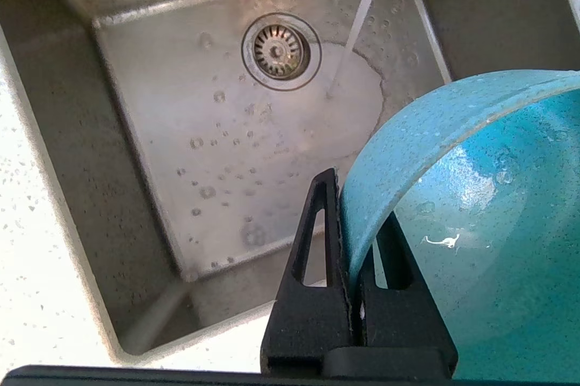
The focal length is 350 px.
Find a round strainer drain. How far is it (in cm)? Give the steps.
Location: (281, 44)
Endpoints: (242, 51), (320, 51)
Span in pixels = 320 − 242 = 78 px
Actual span ≈ 12.0 cm
Depth = focal length × actual span / span in pixels = 350 × 12.0 / 78 = 53.8 cm
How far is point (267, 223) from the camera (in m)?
0.50
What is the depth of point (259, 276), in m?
0.46
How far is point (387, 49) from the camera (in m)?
0.55
